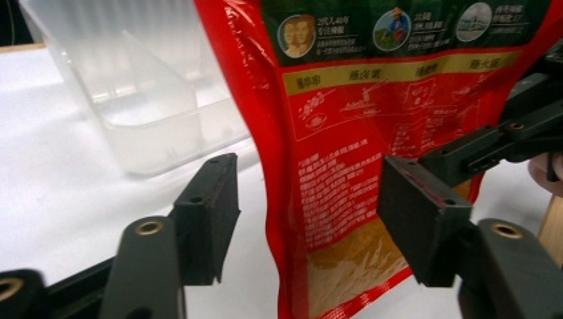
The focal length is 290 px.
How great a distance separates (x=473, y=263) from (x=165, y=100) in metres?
0.244

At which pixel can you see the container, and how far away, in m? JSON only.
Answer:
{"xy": [133, 85], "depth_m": 0.295}

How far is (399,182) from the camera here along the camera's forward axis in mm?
87

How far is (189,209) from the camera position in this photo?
0.225 feet

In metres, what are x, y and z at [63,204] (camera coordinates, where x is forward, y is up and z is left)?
(0.189, -0.029, 0.145)

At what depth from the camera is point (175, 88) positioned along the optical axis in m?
0.220

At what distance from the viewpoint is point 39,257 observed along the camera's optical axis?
16.1 cm

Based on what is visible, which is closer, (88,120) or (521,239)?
(521,239)

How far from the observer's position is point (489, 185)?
0.870ft

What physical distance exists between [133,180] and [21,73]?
20.9 centimetres

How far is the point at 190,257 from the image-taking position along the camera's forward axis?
7.1 cm

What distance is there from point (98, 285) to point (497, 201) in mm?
296

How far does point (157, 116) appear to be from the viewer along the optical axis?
272 millimetres

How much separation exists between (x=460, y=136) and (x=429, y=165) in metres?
0.026

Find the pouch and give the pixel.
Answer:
[371, 133]

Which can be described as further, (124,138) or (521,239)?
(124,138)

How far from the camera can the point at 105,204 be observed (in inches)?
7.62

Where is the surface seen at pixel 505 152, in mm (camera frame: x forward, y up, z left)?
(143, 4, -111)

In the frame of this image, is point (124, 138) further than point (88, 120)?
No
